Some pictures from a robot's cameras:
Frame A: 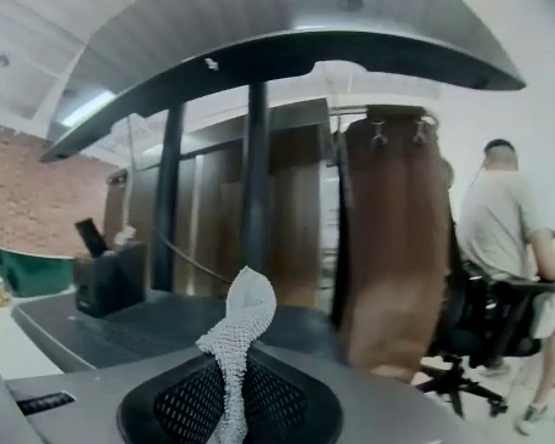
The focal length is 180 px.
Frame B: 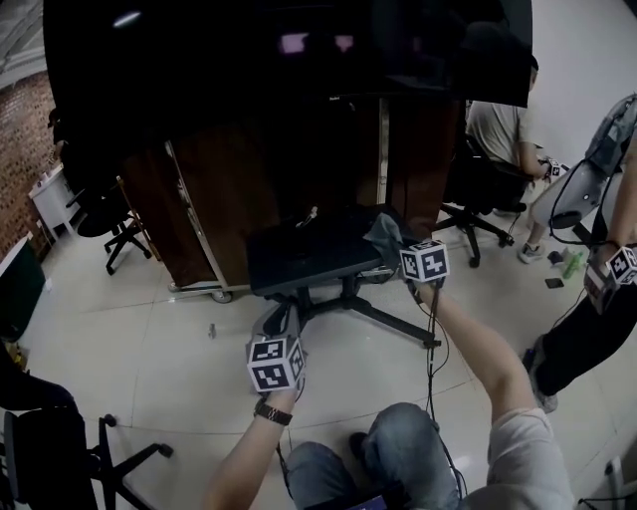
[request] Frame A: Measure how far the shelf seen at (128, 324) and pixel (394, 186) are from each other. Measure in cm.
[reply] Around 58.7 cm, point to point.
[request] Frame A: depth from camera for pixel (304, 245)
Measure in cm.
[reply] It's roughly 41.8 cm from the lens.
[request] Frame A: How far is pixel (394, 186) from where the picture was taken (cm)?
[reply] I'd say 43.5 cm.
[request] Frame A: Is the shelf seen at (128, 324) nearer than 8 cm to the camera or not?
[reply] no
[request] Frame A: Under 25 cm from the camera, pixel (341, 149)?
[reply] no
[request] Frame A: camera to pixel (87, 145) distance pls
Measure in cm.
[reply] Somewhere near 33.2 cm.
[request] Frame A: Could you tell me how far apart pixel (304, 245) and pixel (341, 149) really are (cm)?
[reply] That's roughly 25.7 cm.
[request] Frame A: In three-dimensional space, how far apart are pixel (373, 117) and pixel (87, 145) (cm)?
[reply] Just about 78.6 cm.
